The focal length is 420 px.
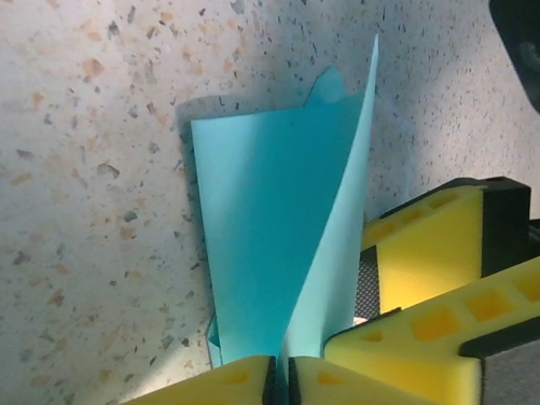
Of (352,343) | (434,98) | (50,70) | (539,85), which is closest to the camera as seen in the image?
(50,70)

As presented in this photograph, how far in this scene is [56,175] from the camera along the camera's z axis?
0.077 metres

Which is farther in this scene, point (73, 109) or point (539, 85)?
point (539, 85)

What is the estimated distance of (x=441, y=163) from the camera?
0.220 metres

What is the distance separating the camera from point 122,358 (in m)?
0.090

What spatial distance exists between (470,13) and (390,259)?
0.167 meters

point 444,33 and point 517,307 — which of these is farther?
point 444,33

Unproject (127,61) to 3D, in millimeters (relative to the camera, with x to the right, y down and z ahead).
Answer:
(-28, -28, 85)

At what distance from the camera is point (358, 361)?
9.4 cm

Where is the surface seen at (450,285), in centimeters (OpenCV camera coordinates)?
(6.3, 2.9, 14.5)

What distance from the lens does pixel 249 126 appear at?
110 millimetres

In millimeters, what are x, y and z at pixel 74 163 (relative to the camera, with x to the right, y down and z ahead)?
(-36, -7, 79)

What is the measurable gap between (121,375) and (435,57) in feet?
0.623

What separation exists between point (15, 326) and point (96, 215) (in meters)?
0.024

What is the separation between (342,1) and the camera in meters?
0.139

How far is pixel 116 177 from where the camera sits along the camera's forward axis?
0.280 feet

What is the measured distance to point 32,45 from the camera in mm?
72

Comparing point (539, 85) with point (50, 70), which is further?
point (539, 85)

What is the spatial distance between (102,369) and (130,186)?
39 mm

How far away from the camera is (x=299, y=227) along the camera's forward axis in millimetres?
125

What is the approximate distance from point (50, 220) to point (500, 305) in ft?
0.293

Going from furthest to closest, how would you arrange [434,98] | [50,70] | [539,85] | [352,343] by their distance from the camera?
[434,98] → [539,85] → [352,343] → [50,70]

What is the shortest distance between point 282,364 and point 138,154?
55 millimetres
